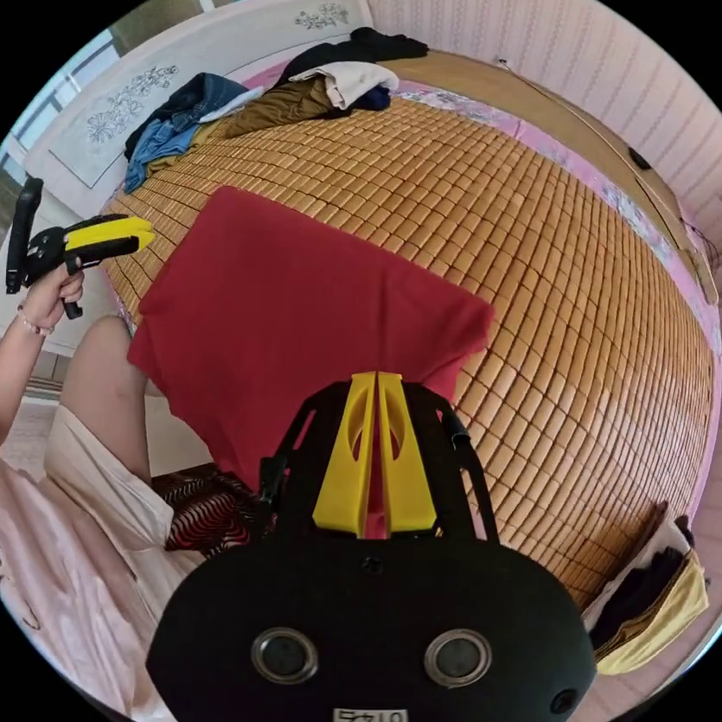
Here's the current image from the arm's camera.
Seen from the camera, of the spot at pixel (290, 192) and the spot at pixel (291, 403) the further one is the spot at pixel (290, 192).
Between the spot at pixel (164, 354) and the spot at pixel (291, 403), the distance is 0.230 m.
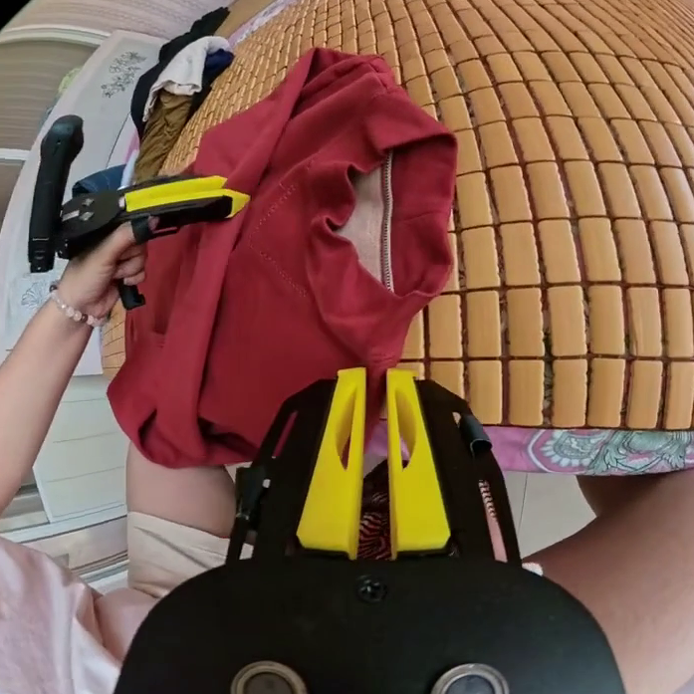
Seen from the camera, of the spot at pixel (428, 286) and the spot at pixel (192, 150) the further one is the spot at pixel (192, 150).
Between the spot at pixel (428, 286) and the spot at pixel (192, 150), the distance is 0.539 m.
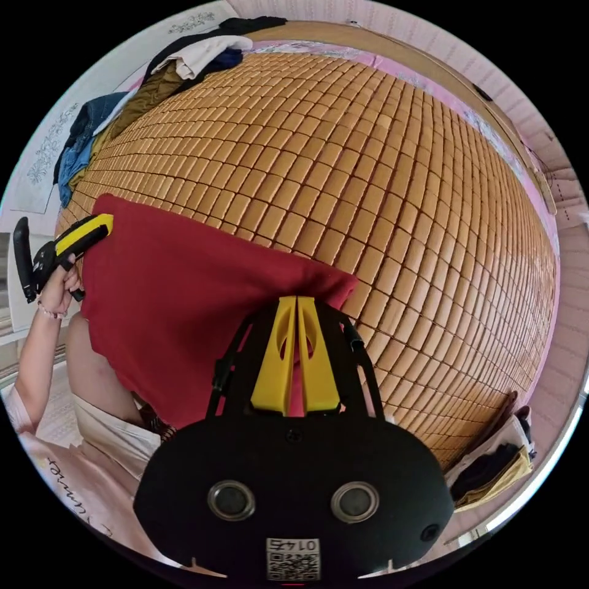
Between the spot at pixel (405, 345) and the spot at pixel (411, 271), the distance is 0.085 m.
